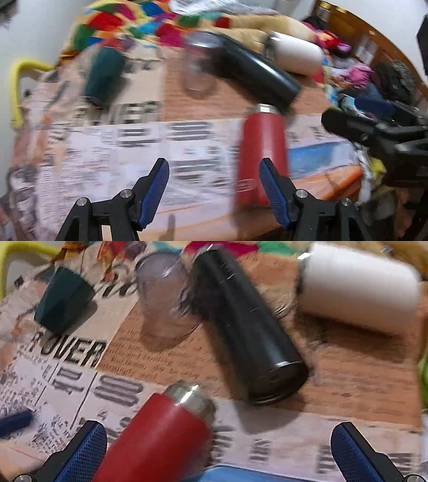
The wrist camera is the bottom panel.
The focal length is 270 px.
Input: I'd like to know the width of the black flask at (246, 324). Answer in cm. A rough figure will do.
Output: 6
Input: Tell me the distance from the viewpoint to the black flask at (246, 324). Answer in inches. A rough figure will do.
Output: 9
